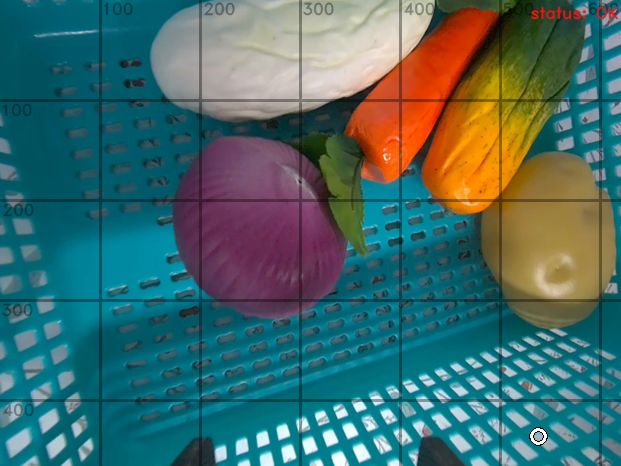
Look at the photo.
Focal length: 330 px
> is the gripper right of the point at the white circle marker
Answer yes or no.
no
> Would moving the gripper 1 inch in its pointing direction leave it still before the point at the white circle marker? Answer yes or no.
yes
